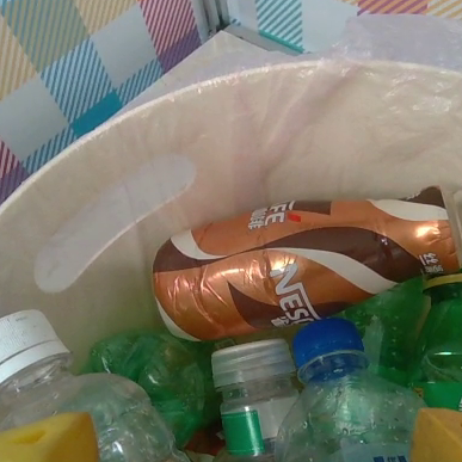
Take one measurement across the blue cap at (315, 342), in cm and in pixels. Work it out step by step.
Physical size ≈ 3.2 cm
Edge pixels: (292, 349), (358, 330)
Apparent size = sqrt((358 - 292)^2 + (349 - 330)^2) = 69 px
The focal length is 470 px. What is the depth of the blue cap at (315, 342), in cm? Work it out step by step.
Depth = focal length * physical size / apparent size = 470 * 3.2 / 69 = 21.8 cm
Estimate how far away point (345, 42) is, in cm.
19.3
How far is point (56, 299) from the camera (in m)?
0.21
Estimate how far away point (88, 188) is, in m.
0.20
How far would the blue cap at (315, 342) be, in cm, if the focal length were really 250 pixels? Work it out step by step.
Depth = focal length * physical size / apparent size = 250 * 3.2 / 69 = 11.6 cm
